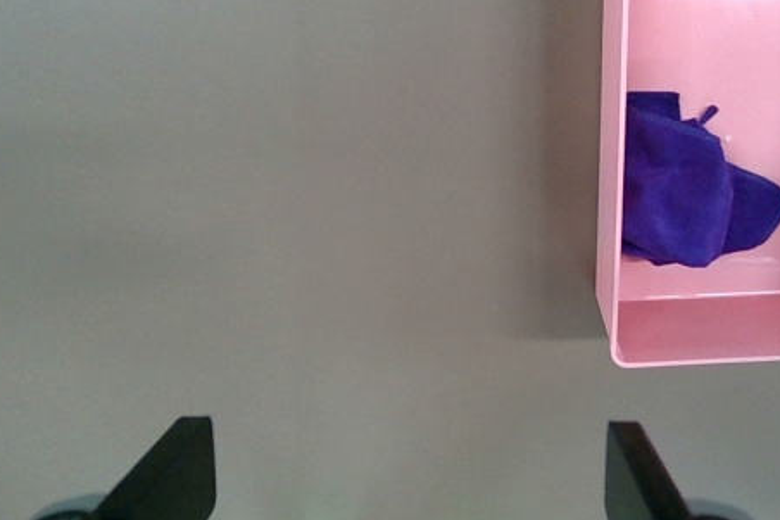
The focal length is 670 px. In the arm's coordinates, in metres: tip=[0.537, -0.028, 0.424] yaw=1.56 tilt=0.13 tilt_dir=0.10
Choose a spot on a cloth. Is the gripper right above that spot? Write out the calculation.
Cloth: at (692, 194)
Where the gripper would land: (436, 139)
Gap right in the picture ~ 0.211 m
Gap up in the picture ~ -0.042 m
Picture right, in the arm's axes = (cos(yaw), sin(yaw)) = (cos(1.56), sin(1.56)) = (0.011, 1.000)
Picture up, in the arm's axes = (-sin(yaw), cos(yaw)) = (-1.000, 0.011)
Move = gap right * picture right + gap up * picture up = 0.211 * (0.011, 1.000) + (-0.042) * (-1.000, 0.011) = (0.044, 0.211) m
New position = tip + move = (0.537, -0.028) + (0.044, 0.211) = (0.581, 0.183) m
Length of the move = sqrt(0.044**2 + 0.211**2) = 0.216 m
Lined up (within 0.02 m)? 0.216 >= 0.02, so no
